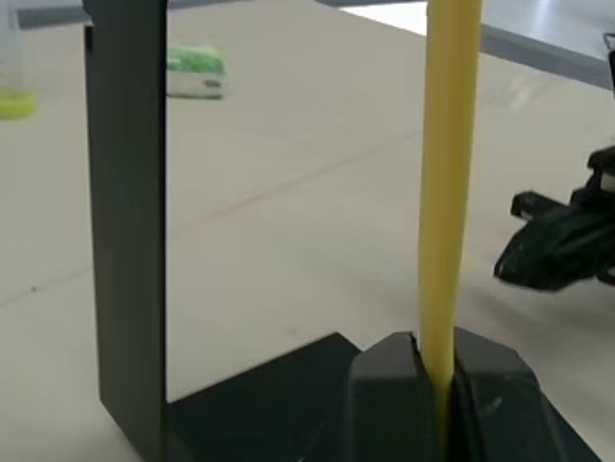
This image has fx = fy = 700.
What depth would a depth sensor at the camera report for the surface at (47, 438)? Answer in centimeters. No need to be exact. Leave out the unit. 26
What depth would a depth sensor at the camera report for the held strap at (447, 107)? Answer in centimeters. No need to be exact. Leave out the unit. 7
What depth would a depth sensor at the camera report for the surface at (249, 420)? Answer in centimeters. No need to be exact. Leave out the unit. 27
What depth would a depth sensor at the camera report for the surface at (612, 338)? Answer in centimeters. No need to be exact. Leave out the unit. 34
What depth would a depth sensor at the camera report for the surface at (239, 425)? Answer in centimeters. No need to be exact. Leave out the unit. 27
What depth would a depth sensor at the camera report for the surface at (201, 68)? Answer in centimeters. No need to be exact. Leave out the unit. 59
